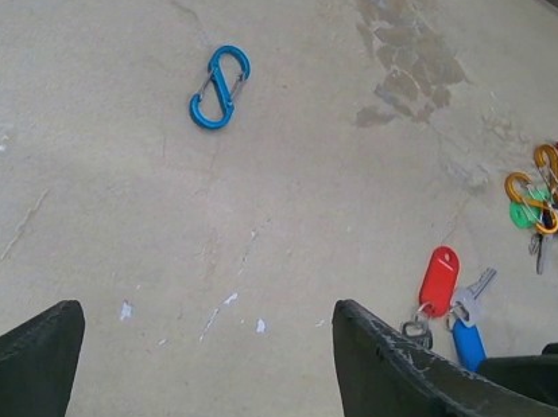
Query: To crop this photo so the blue clip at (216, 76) stays in but the red tag at (442, 271) is cut off, which side should I trim from, right or left?
Result: right
Query: If the red tag at (442, 271) and the blue clip were packed in a box in reverse order from how the photo shows them, which side would the blue clip be on, left or right?
Result: right
